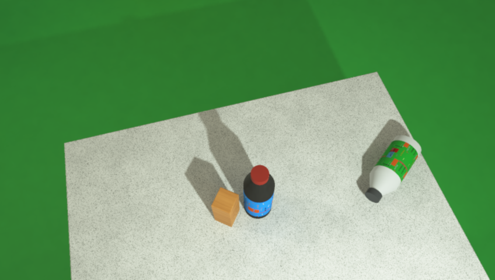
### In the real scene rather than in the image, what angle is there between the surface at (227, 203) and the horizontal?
0 deg

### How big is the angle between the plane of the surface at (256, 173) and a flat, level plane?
0 deg

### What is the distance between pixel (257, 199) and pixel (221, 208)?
6.7 centimetres

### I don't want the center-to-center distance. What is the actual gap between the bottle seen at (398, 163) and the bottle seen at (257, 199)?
18.0 centimetres

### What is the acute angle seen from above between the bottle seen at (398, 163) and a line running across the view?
51 deg

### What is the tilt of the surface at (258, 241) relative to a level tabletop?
0 deg

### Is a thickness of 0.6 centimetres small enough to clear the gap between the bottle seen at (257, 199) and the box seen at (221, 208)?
yes

